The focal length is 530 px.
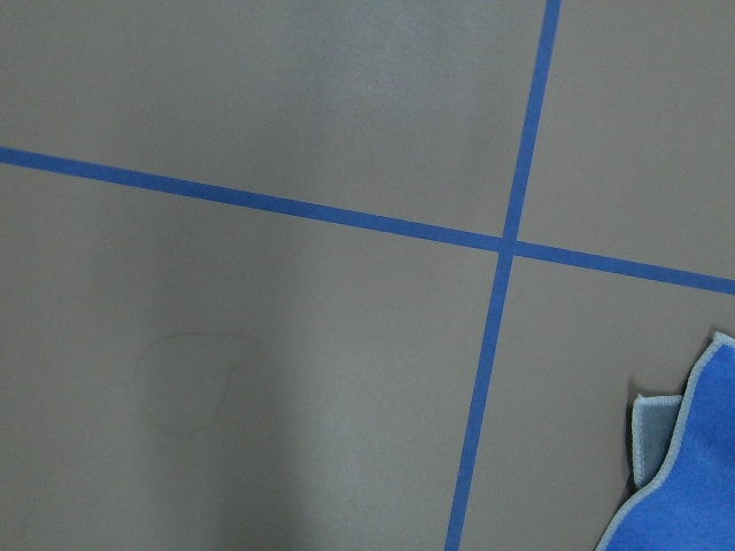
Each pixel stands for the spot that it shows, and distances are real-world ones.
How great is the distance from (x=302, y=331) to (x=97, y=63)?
0.217 meters

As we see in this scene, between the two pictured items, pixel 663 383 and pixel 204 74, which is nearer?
pixel 204 74

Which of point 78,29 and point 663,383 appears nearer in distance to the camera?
point 78,29

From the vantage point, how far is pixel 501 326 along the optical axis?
36.0 centimetres

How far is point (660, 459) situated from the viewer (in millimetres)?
354

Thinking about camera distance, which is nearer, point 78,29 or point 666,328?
point 78,29

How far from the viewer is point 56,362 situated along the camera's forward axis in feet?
1.131

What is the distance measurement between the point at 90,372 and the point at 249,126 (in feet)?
0.627

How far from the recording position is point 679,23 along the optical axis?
0.360m

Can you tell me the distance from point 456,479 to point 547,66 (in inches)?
11.25

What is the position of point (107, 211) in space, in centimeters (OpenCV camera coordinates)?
(-16.9, -4.0, 34.3)

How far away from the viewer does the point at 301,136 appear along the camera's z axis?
34.9 centimetres

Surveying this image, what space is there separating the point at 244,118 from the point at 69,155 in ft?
0.375

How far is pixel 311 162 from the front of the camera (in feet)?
1.147

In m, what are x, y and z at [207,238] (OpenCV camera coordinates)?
(-0.106, -0.023, 0.347)

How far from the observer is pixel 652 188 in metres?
0.362

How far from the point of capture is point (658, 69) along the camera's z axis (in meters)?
0.360

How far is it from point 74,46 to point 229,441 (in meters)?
0.275

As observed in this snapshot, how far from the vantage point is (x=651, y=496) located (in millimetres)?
350

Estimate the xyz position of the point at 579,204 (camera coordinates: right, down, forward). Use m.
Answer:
(0.143, -0.047, 0.360)

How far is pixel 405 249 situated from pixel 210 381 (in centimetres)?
15.6
